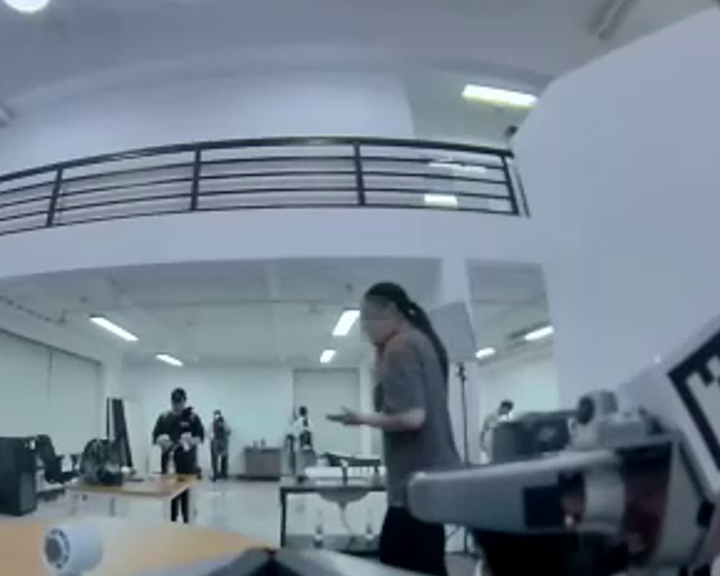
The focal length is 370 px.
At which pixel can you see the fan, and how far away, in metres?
(70,549), 0.204 metres

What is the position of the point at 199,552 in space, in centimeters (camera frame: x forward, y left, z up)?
(57.2, 29.5, -52.3)

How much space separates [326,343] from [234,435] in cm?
168.2

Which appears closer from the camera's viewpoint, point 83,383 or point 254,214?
point 254,214

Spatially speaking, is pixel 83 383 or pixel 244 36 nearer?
pixel 244 36

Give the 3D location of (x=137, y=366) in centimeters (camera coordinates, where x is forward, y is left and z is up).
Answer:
(431.6, 293.6, -97.5)

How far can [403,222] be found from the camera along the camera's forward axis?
270.2 cm

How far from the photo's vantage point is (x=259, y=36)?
9.578ft

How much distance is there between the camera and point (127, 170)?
2.707 meters

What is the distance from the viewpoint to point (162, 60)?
9.492 feet

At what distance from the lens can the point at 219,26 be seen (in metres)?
2.753

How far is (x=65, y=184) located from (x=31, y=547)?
3197 mm

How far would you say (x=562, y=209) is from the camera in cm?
263.1

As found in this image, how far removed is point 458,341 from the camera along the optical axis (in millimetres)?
2025

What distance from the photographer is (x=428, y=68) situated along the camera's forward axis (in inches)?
139.08

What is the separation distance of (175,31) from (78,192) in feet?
5.192

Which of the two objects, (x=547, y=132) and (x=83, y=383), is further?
(x=83, y=383)

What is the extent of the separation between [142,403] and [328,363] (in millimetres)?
2590
